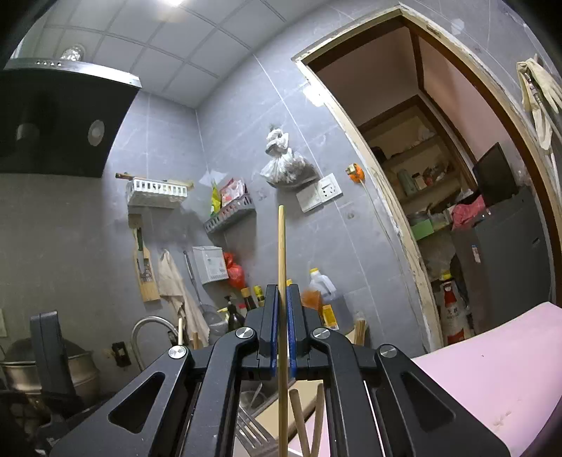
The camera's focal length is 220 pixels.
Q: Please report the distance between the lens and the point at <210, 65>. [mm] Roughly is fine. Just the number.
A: 1004
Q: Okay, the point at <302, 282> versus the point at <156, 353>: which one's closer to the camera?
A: point at <156, 353>
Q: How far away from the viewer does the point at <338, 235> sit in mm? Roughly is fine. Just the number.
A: 752
